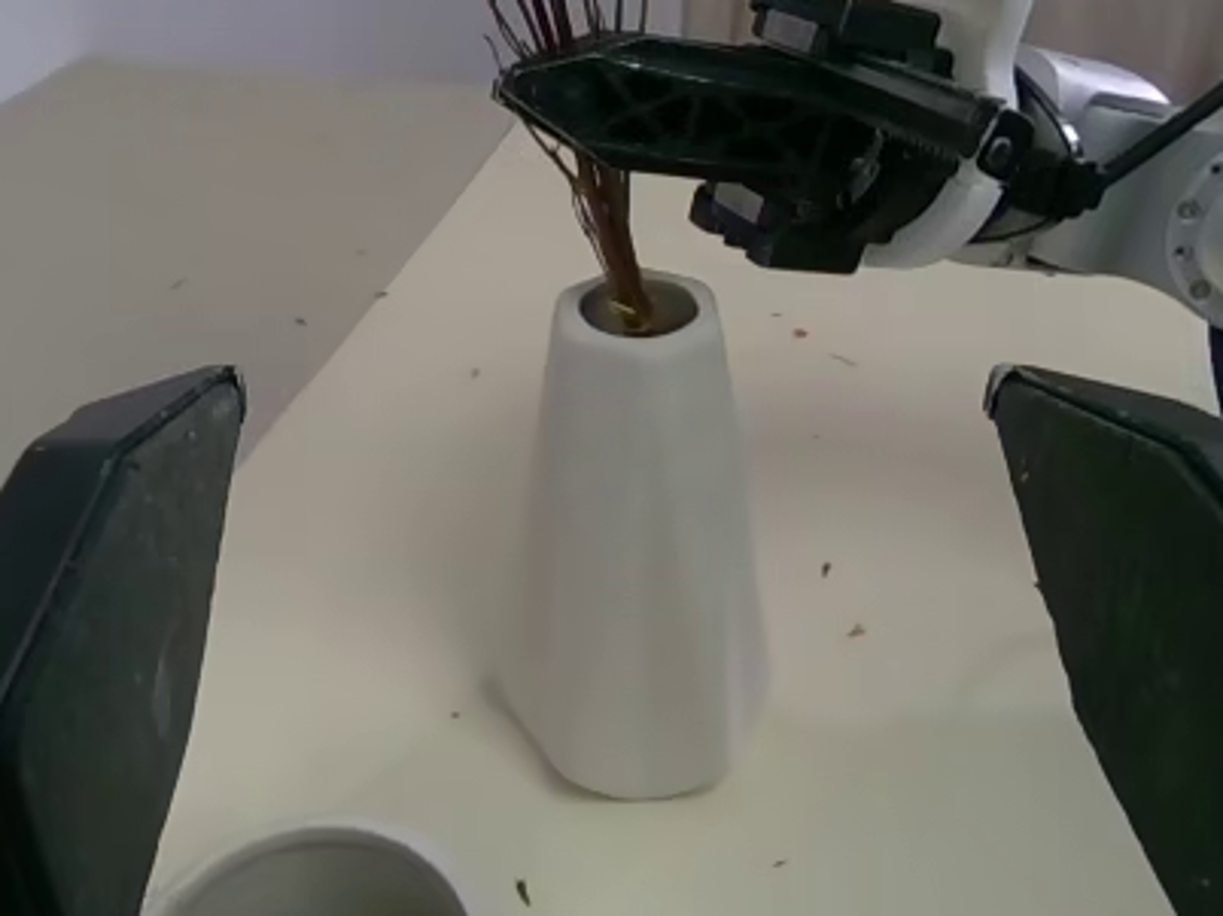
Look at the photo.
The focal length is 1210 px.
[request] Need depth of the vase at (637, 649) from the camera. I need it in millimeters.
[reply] Looks like 311 mm.
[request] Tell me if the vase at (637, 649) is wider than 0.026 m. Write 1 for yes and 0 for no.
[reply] 1
